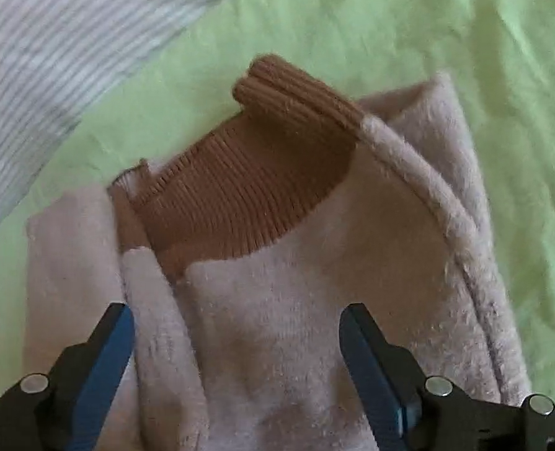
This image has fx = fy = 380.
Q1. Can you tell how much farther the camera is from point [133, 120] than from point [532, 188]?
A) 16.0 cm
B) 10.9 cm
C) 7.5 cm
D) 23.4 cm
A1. A)

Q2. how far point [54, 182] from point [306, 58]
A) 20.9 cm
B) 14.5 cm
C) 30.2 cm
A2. C)

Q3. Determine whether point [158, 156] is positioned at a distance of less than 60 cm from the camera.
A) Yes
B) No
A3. A)

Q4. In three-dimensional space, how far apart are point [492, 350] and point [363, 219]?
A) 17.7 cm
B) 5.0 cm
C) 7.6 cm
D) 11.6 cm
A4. C)

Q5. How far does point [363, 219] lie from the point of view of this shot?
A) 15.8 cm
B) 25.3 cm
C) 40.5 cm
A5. A)

